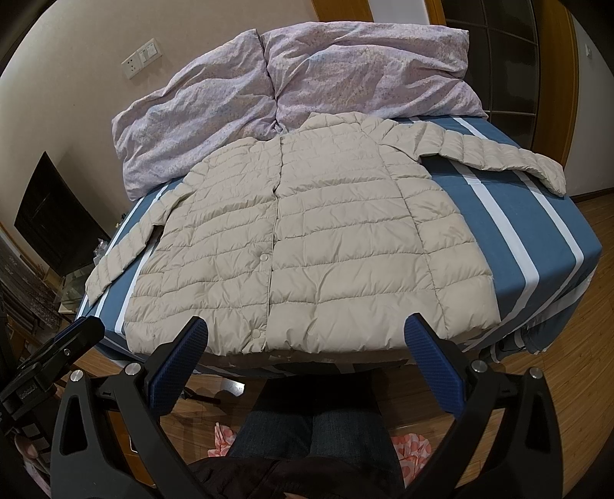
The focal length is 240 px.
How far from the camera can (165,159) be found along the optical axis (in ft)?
2.111

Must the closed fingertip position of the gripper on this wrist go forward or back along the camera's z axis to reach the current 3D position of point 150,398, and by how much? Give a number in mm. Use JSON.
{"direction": "back", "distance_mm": 73}

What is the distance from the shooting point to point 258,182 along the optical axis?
1.405 ft

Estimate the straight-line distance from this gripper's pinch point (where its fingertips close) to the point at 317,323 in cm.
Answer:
10.5

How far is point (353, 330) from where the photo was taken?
212 millimetres

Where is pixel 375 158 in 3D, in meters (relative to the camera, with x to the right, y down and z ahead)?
(0.122, -0.161, 0.386)

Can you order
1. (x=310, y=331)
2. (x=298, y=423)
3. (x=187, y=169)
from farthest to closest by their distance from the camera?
(x=187, y=169) > (x=298, y=423) > (x=310, y=331)

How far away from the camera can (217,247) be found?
0.342 meters

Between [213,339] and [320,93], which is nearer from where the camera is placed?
[213,339]

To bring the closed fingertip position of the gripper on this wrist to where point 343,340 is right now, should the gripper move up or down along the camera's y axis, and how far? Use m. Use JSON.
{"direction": "down", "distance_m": 0.050}

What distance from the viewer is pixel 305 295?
0.251 m

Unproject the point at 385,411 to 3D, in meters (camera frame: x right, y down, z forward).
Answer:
(0.310, 0.638, 0.734)

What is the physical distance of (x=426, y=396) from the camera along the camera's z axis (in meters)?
0.713

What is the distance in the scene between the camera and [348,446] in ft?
0.919

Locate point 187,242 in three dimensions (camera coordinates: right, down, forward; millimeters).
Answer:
(-210, -11, 383)

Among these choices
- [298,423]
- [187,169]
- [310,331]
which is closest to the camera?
[310,331]

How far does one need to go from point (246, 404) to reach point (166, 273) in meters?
0.866

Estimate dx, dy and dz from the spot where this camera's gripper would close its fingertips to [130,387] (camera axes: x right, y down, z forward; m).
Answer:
(-0.061, 0.010, -0.076)

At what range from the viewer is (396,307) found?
21.5 cm

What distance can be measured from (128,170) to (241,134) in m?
0.472

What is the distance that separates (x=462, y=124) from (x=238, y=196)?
57.7 centimetres

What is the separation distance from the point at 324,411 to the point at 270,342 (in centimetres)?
27.1

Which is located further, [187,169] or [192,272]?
[187,169]

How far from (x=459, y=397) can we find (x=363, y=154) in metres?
0.423

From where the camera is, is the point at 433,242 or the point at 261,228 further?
the point at 261,228

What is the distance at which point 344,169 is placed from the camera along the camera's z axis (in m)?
0.381

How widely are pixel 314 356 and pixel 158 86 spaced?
0.938 meters
